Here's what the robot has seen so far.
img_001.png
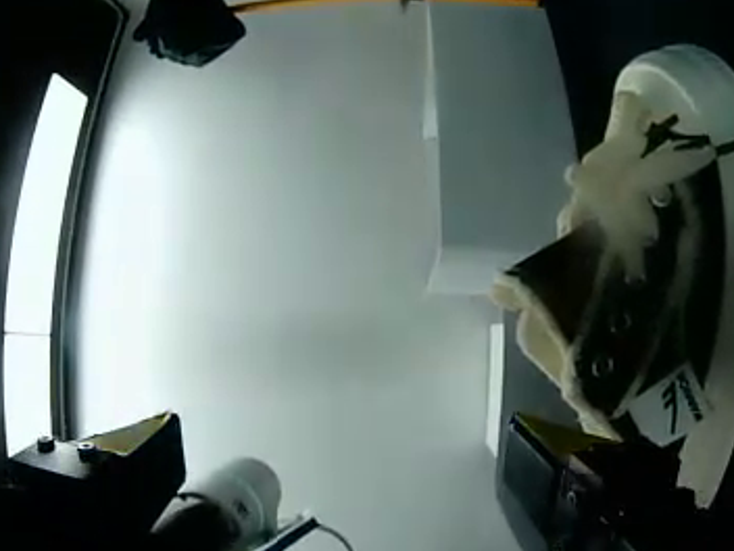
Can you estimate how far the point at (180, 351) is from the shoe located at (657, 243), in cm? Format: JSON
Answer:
{"result_cm": 187.9}
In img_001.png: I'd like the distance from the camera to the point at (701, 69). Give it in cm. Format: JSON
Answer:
{"result_cm": 13.7}
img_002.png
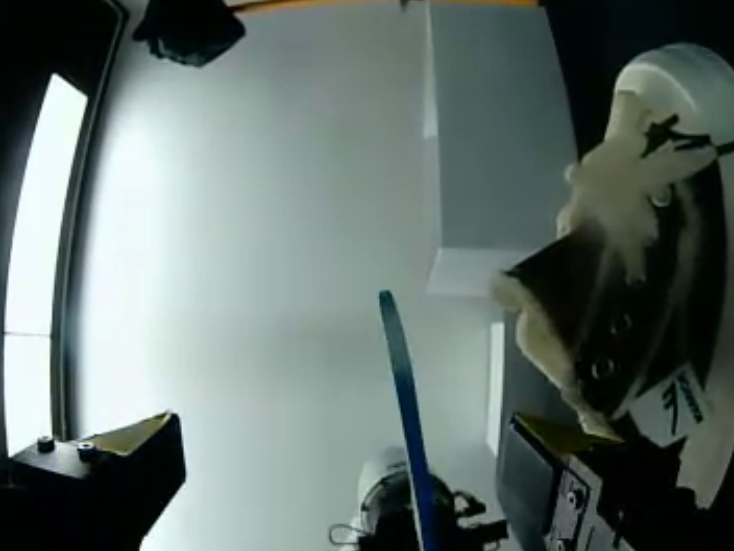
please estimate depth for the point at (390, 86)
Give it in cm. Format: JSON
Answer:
{"result_cm": 175.9}
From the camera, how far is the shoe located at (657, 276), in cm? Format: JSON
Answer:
{"result_cm": 14.9}
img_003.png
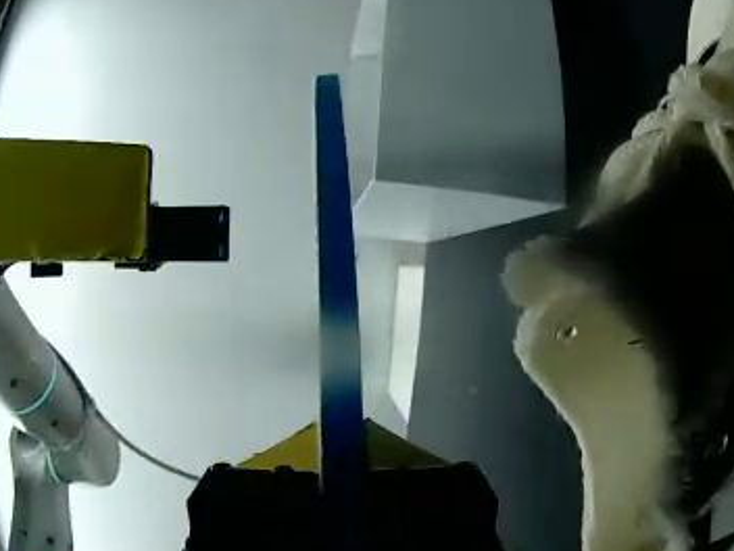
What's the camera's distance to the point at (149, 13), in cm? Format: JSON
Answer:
{"result_cm": 141.1}
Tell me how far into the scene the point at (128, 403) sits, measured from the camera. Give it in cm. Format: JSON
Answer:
{"result_cm": 151.0}
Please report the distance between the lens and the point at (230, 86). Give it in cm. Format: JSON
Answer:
{"result_cm": 148.1}
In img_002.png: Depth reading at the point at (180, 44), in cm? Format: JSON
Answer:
{"result_cm": 128.4}
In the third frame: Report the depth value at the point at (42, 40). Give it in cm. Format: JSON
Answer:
{"result_cm": 136.1}
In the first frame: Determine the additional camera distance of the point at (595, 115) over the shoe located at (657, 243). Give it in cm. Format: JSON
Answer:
{"result_cm": 18.4}
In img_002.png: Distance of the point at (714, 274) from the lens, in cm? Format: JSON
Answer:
{"result_cm": 13.7}
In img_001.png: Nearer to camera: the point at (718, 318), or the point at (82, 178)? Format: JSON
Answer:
{"result": "point at (718, 318)"}
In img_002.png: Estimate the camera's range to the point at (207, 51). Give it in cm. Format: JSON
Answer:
{"result_cm": 129.5}
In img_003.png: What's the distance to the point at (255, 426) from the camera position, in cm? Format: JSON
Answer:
{"result_cm": 157.4}
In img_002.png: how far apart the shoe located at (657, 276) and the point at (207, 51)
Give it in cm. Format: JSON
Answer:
{"result_cm": 152.7}
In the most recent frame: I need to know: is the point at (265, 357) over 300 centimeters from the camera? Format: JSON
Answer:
{"result": false}
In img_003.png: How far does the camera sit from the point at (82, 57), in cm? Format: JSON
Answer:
{"result_cm": 139.4}
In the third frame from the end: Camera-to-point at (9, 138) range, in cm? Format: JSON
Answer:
{"result_cm": 135.1}
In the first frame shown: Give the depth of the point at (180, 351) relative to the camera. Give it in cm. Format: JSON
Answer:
{"result_cm": 175.4}
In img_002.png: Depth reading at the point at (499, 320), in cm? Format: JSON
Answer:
{"result_cm": 163.6}
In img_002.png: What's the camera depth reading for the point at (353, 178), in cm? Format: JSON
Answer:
{"result_cm": 174.6}
